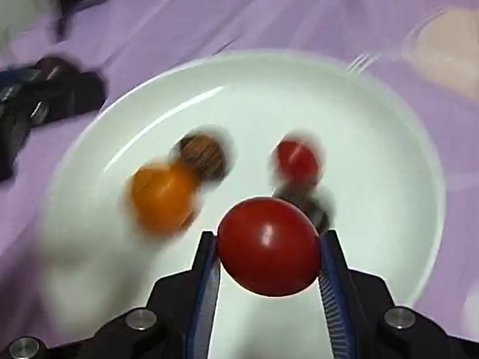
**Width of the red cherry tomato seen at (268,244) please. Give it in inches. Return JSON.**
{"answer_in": 1.2}

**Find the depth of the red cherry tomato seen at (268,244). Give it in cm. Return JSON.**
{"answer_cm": 10.9}

